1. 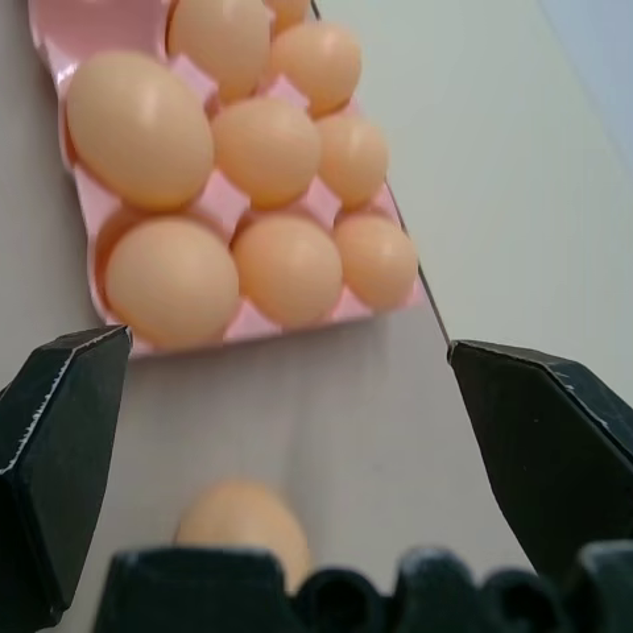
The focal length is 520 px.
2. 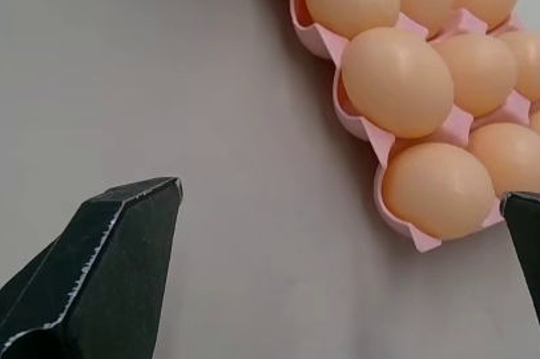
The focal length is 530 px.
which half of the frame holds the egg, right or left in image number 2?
right

